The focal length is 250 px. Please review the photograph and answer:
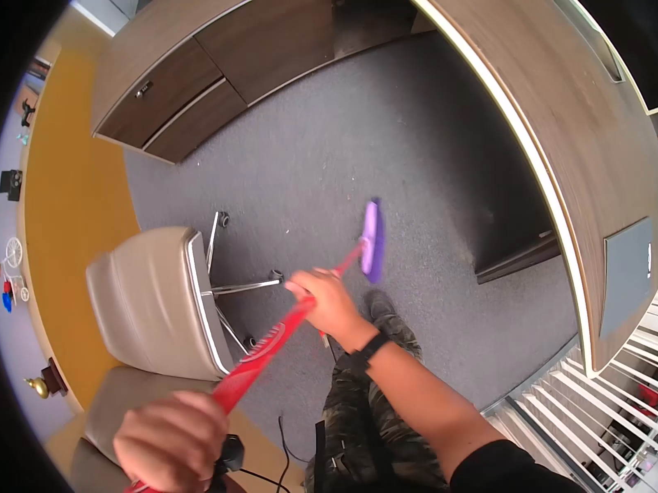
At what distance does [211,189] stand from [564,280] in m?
2.014

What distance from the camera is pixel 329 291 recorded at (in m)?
0.363

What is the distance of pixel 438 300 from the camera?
1.044m

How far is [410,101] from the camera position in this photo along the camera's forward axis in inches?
39.07

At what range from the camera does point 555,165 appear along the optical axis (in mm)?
283

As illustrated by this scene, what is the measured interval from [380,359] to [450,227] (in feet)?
2.915

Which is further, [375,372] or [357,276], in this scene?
[357,276]

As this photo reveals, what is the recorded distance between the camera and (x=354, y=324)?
356mm

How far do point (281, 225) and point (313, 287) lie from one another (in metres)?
0.727

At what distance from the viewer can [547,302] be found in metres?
1.017

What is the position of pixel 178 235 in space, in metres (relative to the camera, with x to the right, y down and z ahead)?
(-0.388, -0.027, 0.566)

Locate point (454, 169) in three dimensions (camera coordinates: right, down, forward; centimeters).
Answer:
(57.6, -36.6, 104.3)

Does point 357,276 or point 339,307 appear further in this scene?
point 357,276

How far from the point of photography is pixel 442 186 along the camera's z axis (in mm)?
1038

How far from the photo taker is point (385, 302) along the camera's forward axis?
97.1 cm

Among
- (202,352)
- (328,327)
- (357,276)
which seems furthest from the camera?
(357,276)

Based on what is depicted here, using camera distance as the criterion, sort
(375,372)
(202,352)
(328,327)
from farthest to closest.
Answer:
(202,352)
(328,327)
(375,372)

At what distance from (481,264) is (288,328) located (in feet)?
3.438

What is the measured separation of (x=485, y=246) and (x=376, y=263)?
0.526 metres

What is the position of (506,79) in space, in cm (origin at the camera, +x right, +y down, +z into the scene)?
(28.8, -29.3, 28.0)

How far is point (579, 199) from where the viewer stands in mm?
281

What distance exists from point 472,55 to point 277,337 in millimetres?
521
